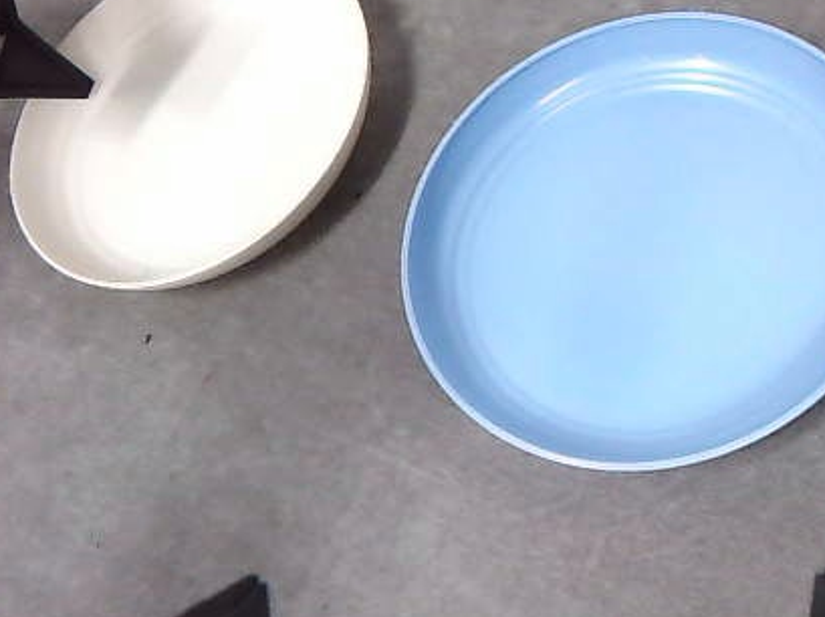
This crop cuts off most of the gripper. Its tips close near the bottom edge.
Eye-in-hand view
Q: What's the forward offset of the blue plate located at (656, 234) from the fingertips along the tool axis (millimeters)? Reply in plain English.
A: For the fingertips to be even with the blue plate located at (656, 234), the arm must advance 271 mm.
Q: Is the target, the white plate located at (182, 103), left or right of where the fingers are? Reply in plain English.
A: For alignment with the white plate located at (182, 103), the direction of travel is left.
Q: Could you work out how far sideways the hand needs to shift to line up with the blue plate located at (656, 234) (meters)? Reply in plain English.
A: The lateral offset of the blue plate located at (656, 234) from the gripper fingertips is 0.048 m to the right.
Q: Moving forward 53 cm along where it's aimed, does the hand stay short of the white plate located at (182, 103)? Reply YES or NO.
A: NO
